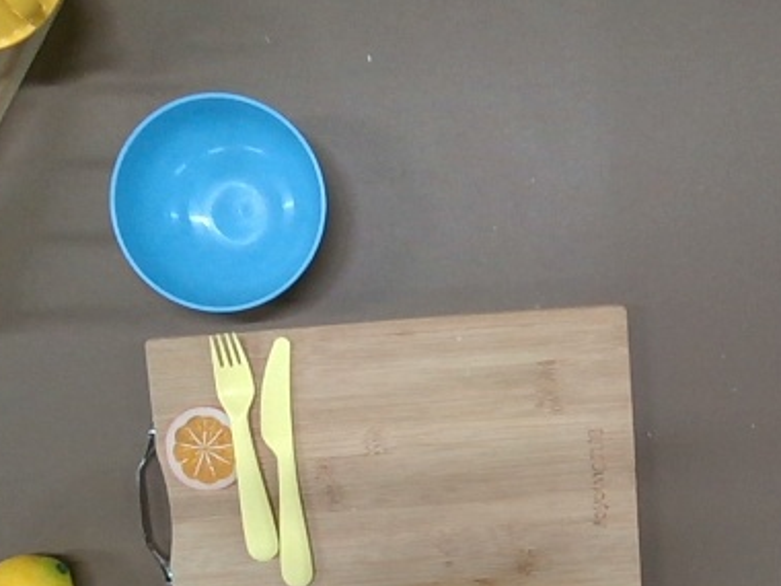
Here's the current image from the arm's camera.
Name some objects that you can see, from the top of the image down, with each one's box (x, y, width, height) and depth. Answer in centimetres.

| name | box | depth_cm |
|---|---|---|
| blue bowl | [111, 93, 216, 220] | 53.3 |
| yellow fork | [210, 333, 70, 228] | 53.9 |

